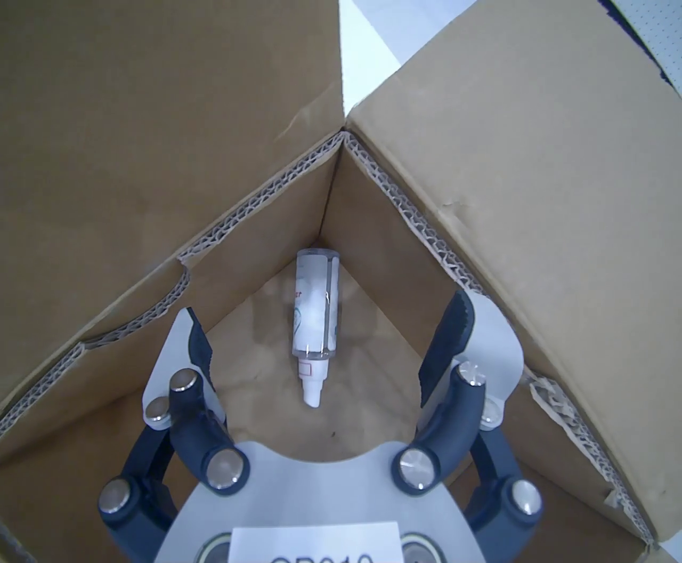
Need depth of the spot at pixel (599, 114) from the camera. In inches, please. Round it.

It's about 4 in away.

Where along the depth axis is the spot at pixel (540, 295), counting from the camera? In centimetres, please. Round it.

That's 11 cm.

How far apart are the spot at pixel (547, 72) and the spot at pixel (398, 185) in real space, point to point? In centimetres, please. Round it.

Approximately 8 cm.

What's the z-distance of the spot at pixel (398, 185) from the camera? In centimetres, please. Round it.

Around 12 cm.

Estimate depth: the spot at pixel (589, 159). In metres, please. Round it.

The camera is 0.10 m from the spot at pixel (589, 159).

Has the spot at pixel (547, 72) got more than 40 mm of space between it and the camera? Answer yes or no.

Yes.

